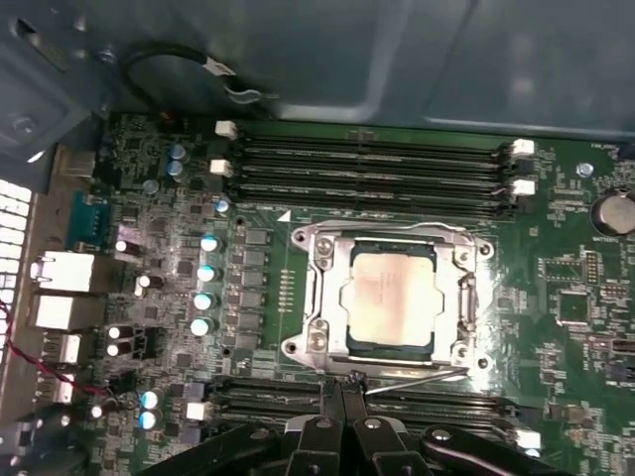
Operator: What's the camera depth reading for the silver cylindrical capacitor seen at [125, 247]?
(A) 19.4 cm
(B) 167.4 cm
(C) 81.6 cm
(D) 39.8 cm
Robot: A
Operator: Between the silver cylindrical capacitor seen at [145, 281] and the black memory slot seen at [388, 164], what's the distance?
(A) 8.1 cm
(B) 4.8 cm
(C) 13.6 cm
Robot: C
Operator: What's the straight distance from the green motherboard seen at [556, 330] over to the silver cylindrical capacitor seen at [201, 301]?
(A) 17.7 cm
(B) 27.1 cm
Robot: A
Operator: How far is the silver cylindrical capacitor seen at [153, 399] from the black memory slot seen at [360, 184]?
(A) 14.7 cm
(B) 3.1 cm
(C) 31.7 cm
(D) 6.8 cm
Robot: A
